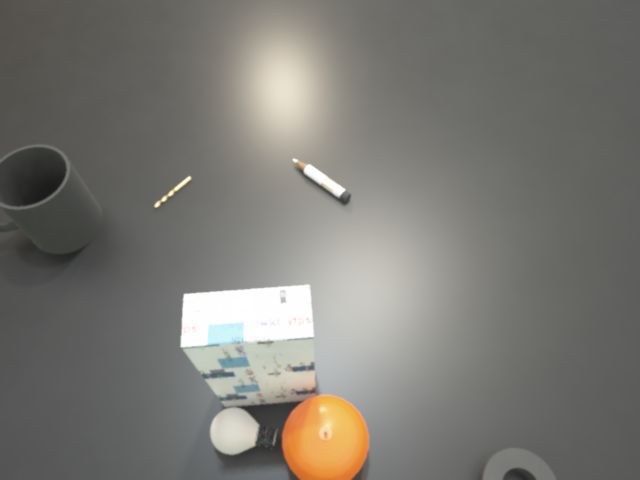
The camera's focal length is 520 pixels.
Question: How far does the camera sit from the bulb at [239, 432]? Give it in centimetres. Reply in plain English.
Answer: Depth: 44.4 centimetres.

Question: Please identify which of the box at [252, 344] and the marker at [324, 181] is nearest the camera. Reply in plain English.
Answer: The box, I think.

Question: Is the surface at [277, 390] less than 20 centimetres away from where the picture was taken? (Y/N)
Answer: N

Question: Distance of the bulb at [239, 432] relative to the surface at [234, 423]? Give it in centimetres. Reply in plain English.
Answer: 0.9 centimetres

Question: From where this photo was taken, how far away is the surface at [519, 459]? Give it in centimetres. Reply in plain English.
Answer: Around 44.9 centimetres.

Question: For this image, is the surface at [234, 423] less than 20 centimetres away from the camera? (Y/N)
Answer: N

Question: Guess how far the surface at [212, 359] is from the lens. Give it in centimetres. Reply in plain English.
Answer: 36.3 centimetres from the camera.

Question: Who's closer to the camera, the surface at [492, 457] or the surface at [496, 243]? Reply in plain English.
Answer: The surface at [492, 457] is closer to the camera.

